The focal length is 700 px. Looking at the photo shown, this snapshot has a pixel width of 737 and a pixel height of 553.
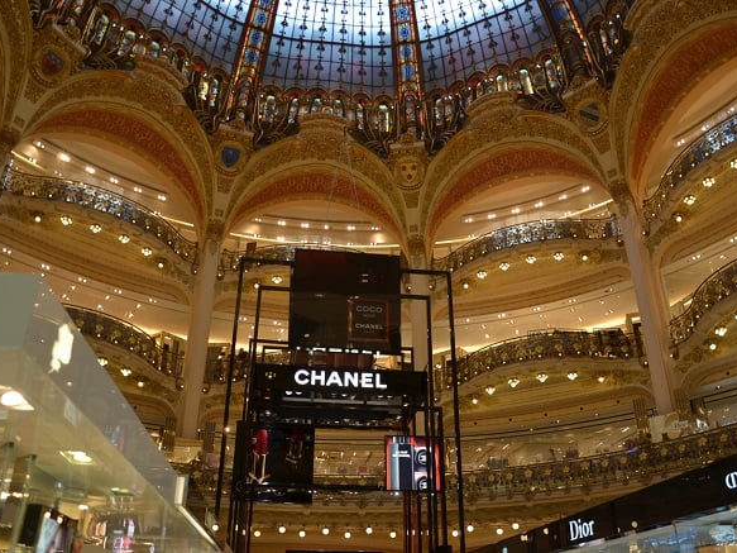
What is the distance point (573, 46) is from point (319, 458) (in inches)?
605

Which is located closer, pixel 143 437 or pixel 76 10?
pixel 143 437

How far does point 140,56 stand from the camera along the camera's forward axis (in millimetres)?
21156

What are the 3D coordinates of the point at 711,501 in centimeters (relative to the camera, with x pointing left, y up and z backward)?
(-313, -206, -633)

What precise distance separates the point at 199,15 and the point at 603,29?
13.2 meters

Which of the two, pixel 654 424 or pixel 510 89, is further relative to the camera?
pixel 510 89

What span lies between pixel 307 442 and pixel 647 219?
51.8 ft

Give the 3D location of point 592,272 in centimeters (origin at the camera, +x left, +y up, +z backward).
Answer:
(-774, 13, -2399)

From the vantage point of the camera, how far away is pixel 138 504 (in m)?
4.86

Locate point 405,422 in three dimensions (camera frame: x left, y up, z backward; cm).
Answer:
(-49, -192, -923)

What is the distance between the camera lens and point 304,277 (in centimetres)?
910

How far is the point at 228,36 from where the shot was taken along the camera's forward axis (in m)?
24.3

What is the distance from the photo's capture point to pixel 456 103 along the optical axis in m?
24.0

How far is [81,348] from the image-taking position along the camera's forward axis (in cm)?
321

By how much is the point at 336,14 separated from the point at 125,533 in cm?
2281

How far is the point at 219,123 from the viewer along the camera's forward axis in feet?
75.9

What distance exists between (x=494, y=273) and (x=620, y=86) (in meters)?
7.35

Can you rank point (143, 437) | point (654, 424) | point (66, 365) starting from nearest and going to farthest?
point (66, 365) < point (143, 437) < point (654, 424)

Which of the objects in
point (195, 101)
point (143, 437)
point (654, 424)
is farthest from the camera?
point (195, 101)

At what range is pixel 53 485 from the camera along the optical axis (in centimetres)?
396

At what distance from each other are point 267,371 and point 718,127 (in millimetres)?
16243

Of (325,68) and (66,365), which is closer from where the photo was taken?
(66,365)

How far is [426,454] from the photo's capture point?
8.86 meters
